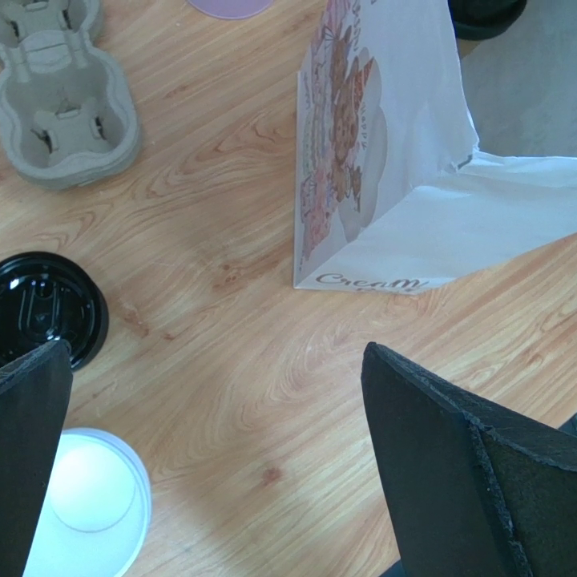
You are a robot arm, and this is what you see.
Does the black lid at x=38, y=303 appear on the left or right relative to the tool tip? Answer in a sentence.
From the hand's current position, the black lid at x=38, y=303 is to the left.
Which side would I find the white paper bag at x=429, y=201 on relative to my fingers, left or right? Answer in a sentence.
Horizontally, the white paper bag at x=429, y=201 is offset from the gripper to the right.
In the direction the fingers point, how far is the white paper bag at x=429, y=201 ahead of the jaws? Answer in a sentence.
The approach depth from the fingertips to the white paper bag at x=429, y=201 is about 100 millimeters.
